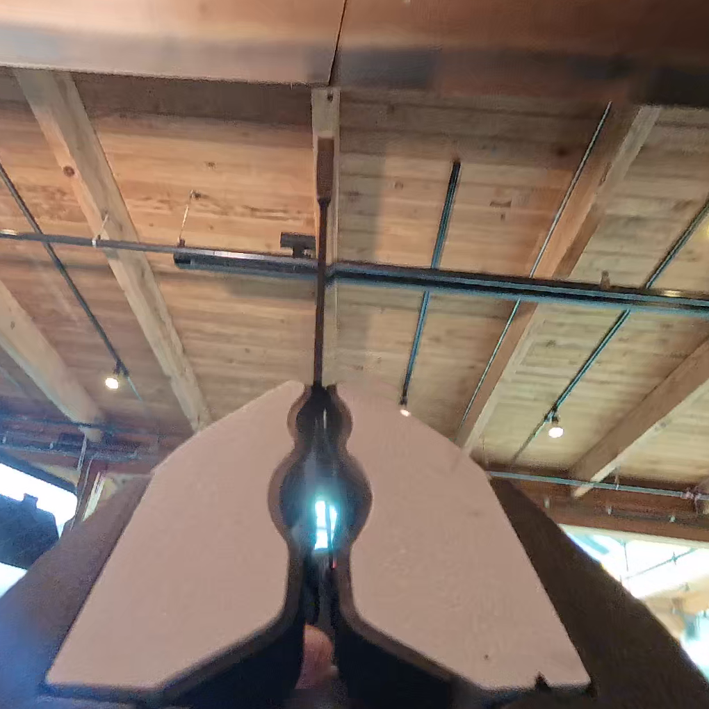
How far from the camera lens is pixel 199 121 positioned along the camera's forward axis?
2.841 meters

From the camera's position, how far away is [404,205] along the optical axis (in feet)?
10.337

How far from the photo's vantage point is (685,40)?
5.119 feet

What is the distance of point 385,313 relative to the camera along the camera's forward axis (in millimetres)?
3926

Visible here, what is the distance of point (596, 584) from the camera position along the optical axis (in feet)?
0.245

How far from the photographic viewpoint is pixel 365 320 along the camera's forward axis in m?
4.013

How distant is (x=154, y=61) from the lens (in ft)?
6.083

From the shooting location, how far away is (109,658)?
60 millimetres
